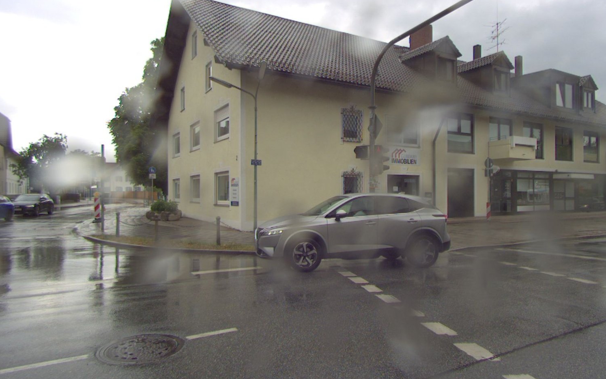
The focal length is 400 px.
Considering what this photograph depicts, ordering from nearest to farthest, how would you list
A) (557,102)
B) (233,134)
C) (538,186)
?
(233,134)
(538,186)
(557,102)

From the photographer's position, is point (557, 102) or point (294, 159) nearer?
point (294, 159)

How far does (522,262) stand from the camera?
29.7ft

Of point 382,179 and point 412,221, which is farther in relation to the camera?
point 382,179

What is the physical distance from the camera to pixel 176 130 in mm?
24612

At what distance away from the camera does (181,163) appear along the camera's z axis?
23.1m

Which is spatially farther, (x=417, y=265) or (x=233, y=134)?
(x=233, y=134)

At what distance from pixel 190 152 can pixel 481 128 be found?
16407 mm

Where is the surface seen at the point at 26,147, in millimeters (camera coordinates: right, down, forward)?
(-39813, -5848, 56485)

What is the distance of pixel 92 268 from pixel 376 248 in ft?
60.1

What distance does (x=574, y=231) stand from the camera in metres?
15.9

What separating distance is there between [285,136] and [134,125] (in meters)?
19.5

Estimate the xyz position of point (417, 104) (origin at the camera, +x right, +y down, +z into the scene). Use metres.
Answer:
(5.84, -4.13, 20.50)

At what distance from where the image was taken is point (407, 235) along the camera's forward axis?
8.68 meters

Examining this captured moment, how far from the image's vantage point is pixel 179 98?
23.6 meters

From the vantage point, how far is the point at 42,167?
2222 inches

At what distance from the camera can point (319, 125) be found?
17.4m

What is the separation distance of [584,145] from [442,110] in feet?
53.8

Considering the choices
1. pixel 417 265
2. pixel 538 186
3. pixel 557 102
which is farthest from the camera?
pixel 557 102

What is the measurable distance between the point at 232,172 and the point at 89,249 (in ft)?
34.7

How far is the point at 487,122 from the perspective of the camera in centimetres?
2353

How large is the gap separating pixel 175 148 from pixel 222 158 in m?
10.2

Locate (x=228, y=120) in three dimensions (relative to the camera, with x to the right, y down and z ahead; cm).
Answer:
(-306, -271, 1633)
